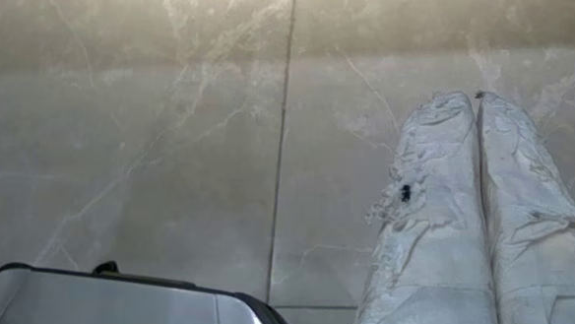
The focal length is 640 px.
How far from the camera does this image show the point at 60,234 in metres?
0.85

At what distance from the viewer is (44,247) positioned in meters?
0.85

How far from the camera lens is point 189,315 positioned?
515 millimetres

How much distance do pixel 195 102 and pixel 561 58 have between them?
18.52 inches

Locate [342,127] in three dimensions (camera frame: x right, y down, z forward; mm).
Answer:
(70, -42, 783)

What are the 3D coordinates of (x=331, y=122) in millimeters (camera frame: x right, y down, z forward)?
(57, -49, 789)

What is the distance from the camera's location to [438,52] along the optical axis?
0.78 metres

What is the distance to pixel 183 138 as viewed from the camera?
842mm

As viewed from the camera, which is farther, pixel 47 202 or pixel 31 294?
pixel 47 202

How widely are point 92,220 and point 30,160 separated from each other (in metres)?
0.13

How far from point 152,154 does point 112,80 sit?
0.13 meters

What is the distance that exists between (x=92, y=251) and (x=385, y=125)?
15.30 inches

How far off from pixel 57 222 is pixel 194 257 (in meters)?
0.19

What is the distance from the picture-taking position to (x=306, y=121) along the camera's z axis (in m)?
0.80

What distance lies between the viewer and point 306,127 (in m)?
0.80

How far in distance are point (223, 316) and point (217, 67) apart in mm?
428

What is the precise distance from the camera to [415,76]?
2.542 ft

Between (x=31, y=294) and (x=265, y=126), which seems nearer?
(x=31, y=294)

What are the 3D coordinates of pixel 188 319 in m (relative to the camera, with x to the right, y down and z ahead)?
(-0.073, 0.122, 0.514)

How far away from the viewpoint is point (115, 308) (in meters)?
0.53
